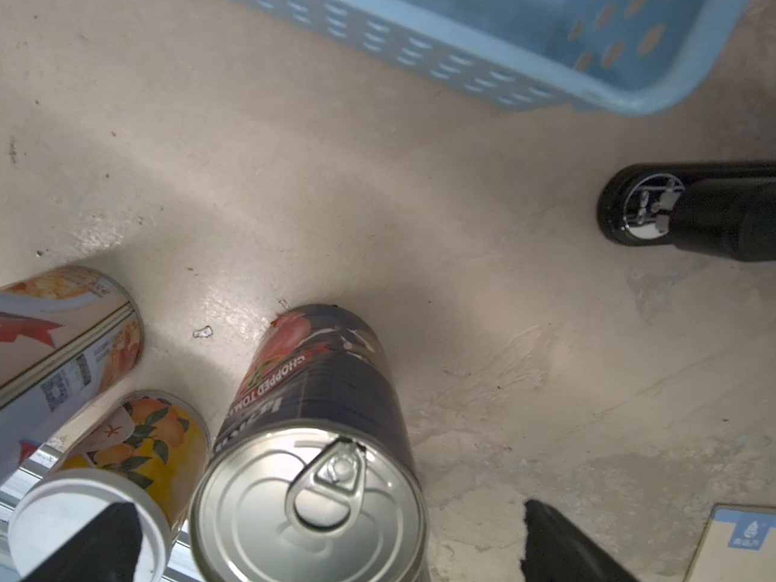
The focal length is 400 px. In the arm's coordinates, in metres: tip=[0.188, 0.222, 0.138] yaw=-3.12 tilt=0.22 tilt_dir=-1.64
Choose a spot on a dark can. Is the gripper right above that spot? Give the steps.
Dark can: at (310, 530)
Spot straight below the gripper: (331, 461)
Error right in the picture ~ -0.006 m
Error up in the picture ~ -0.022 m
Picture right, in the arm's axes = (cos(yaw), sin(yaw)) = (cos(-3.12), sin(-3.12)) = (-1.000, -0.022)
Picture up, in the arm's axes = (-sin(yaw), cos(yaw)) = (0.022, -1.000)
Move = error right * picture right + error up * picture up = -0.006 * (-1.000, -0.022) + (-0.022) * (0.022, -1.000) = (0.006, 0.022) m
New position = tip + move = (0.188, 0.222) + (0.006, 0.022) = (0.194, 0.244) m
Length of the move = sqrt(0.006**2 + 0.022**2) = 0.023 m
Lined up (within 0.02 m)? 0.023 >= 0.02, so no
